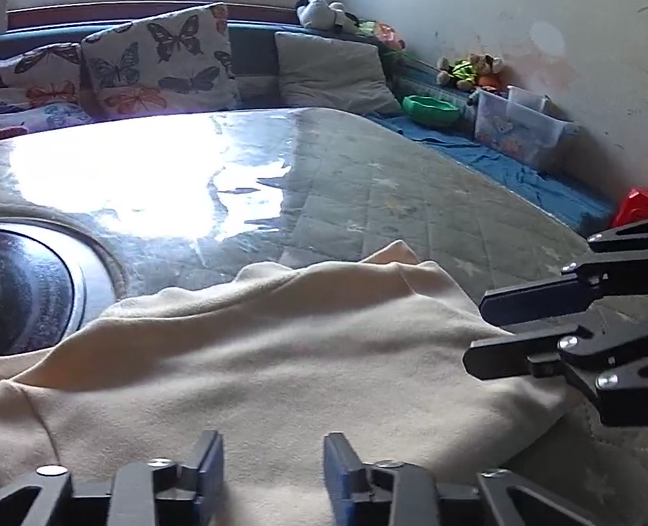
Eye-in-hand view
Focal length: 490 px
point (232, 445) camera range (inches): 7
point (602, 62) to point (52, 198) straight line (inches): 87
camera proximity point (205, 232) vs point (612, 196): point (205, 232)
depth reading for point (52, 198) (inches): 15
